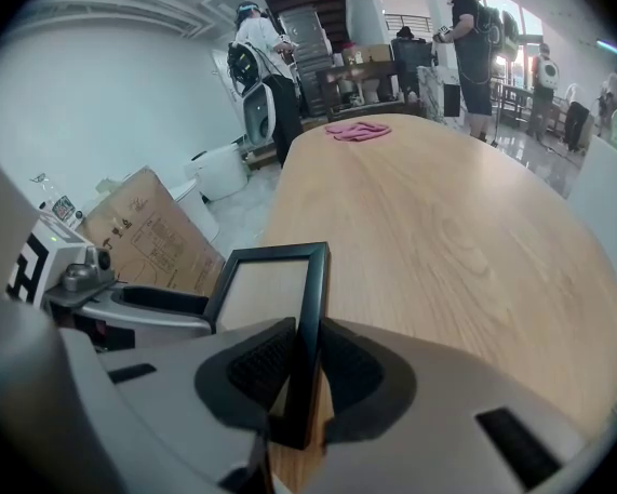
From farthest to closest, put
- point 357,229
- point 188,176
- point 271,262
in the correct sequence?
point 188,176 > point 357,229 > point 271,262

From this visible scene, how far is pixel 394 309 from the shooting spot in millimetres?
107

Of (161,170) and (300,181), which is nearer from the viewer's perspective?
(300,181)

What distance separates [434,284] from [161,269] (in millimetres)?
760

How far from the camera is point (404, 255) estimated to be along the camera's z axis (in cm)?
13.2

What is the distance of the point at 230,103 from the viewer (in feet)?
7.509

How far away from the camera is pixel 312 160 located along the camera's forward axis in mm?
339

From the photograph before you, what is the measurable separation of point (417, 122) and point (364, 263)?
56.2 centimetres

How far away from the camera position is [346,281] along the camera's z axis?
0.134 m

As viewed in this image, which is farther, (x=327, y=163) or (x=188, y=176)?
(x=188, y=176)

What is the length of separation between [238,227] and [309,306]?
1.131m

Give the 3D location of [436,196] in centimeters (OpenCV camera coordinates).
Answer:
(15.7, -6.1, 16.6)

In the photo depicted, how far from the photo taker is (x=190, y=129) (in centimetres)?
146.8

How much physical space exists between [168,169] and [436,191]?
1997mm

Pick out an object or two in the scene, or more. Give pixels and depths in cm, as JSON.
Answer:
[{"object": "desk", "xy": [448, 216], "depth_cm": 14.2}]

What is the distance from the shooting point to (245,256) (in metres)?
0.150

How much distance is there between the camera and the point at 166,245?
530 millimetres

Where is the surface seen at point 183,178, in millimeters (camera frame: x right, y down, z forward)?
(-1341, -720, 1407)
